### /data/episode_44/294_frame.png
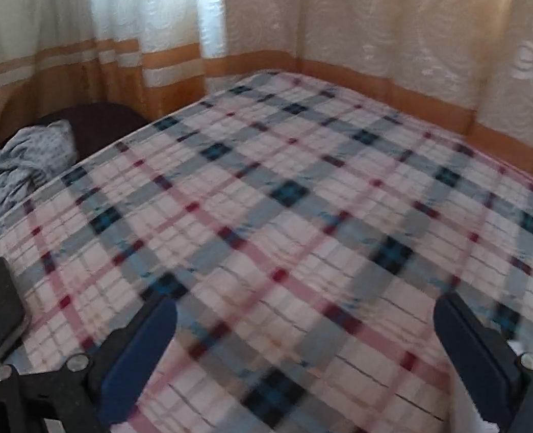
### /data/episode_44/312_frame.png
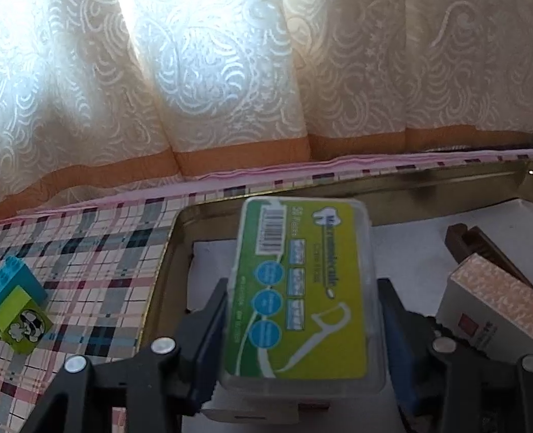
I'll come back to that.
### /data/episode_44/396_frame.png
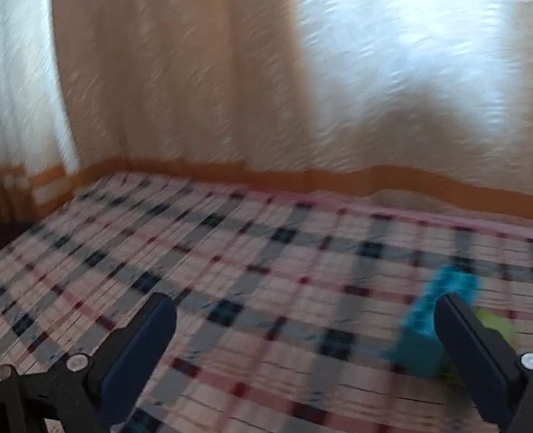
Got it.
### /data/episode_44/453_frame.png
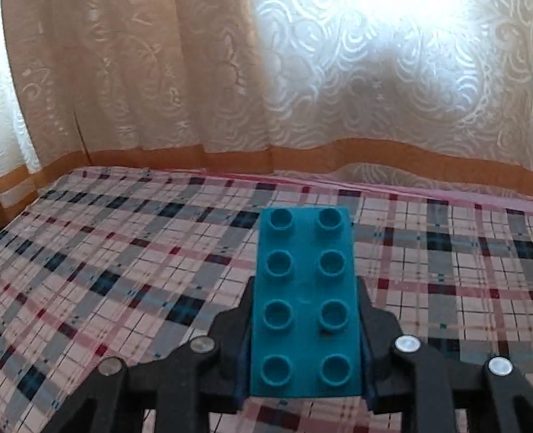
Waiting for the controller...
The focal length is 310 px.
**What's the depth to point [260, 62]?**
approximately 26.6 cm

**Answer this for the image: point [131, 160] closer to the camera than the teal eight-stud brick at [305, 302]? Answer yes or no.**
no

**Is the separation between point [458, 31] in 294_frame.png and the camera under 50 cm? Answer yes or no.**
yes

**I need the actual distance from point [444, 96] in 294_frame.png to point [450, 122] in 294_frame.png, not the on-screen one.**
approximately 2.9 cm

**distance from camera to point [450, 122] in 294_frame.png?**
approximately 27.1 cm

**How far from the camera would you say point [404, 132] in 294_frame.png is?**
approximately 27.9 cm

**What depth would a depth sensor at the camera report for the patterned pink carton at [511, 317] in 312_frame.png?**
approximately 9.8 cm

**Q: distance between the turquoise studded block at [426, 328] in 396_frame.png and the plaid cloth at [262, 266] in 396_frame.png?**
approximately 14.9 cm

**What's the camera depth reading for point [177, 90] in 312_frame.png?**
approximately 27.3 cm

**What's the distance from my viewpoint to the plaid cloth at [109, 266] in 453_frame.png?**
approximately 24.8 cm

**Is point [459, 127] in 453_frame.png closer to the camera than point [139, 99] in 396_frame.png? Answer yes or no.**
yes

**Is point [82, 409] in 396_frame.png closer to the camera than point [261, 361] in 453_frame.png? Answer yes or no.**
yes

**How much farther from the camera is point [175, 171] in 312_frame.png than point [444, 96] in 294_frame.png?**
7.0 cm

